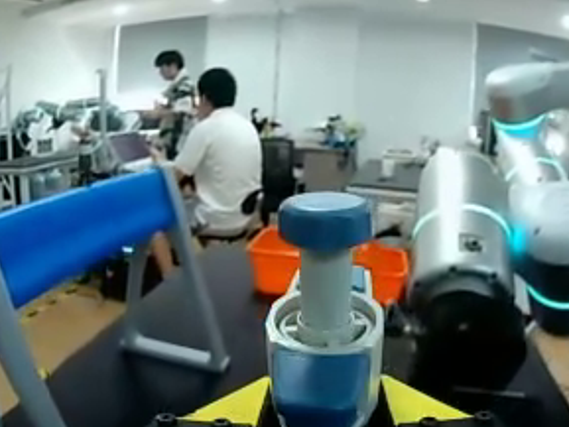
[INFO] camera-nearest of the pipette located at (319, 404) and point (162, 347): the pipette located at (319, 404)
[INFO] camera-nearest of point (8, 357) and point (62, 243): point (8, 357)
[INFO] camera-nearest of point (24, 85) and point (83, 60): point (24, 85)
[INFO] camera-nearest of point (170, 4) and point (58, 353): point (58, 353)
